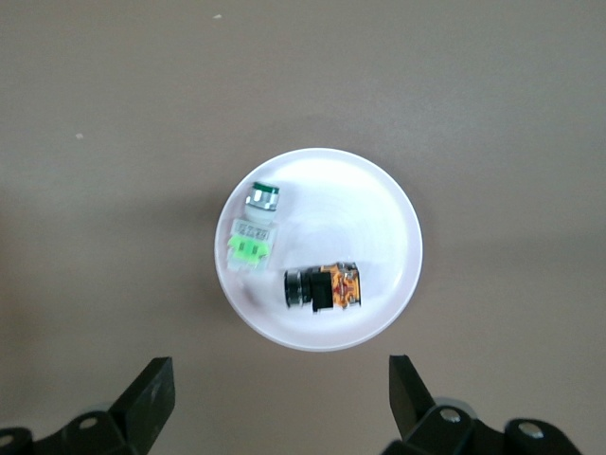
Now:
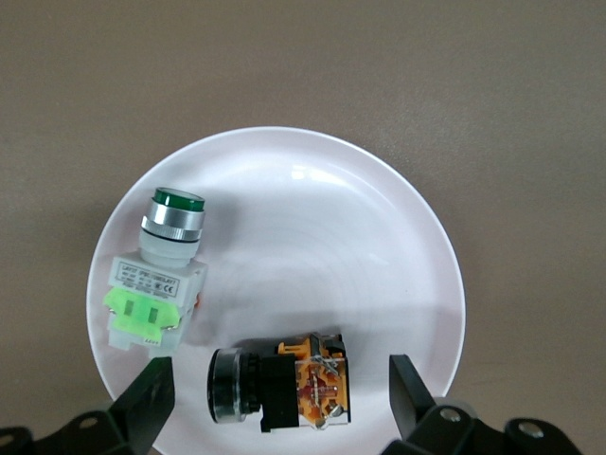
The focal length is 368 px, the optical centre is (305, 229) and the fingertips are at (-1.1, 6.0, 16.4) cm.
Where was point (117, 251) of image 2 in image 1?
[231, 217]
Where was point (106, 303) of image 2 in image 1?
[229, 244]
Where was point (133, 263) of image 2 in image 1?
[244, 221]
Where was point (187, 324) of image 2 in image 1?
[269, 257]
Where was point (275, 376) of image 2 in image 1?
[320, 281]
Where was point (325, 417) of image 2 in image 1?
[347, 302]
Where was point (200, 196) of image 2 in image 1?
[276, 186]
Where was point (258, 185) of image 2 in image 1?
[307, 179]
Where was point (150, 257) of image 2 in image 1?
[252, 218]
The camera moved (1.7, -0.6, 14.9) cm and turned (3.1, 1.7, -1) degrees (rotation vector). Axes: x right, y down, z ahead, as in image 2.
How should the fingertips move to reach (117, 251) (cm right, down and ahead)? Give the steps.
Match in image 1: (231, 217)
Lens distortion: small
Without the rotation = (231, 217) rotated by (-3.1, -1.7, 1) degrees = (220, 236)
Disparity in x = 220 - 117 = 103 px
Pixels from centre = 220 - 305 = -85 px
Depth = (focal length * move right - pixels from centre * move ahead) / disparity = (368 * 1.7 - (-85) * 14.9) / 103 = (625.6 - (-1266.5)) / 103 = 1892.1 / 103 = 18.4 cm
Right of the camera = (x - centre x) * depth / focal length = (117 - 305) * 18.4 / 368 = -9.4 cm
Down from the camera = (y - centre y) * depth / focal length = (251 - 229) * 18.4 / 368 = 1.1 cm
Offset = (right, down, depth) - fingertips = (-9.4, 1.1, 18.4) - (-1.1, 6.0, 16.4) = (-8.3, -4.9, 2.0) cm
Would the fingertips close on that exact spot? no
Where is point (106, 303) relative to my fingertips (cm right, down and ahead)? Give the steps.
Match in image 1: (229, 244)
Lens distortion: small
Without the rotation = (229, 244) rotated by (-3.1, -1.7, 1) degrees = (217, 263)
Disparity in x = 217 - 106 = 111 px
Pixels from centre = 217 - 305 = -88 px
Depth = (focal length * move right - pixels from centre * move ahead) / disparity = (368 * 1.7 - (-88) * 14.9) / 111 = (625.6 - (-1311.2)) / 111 = 1936.8 / 111 = 17.4 cm
Right of the camera = (x - centre x) * depth / focal length = (106 - 305) * 17.4 / 368 = -9.4 cm
Down from the camera = (y - centre y) * depth / focal length = (303 - 229) * 17.4 / 368 = 3.5 cm
Offset = (right, down, depth) - fingertips = (-9.4, 3.5, 17.4) - (-1.1, 6.0, 16.4) = (-8.3, -2.5, 1.0) cm
Would the fingertips close on that exact spot? no
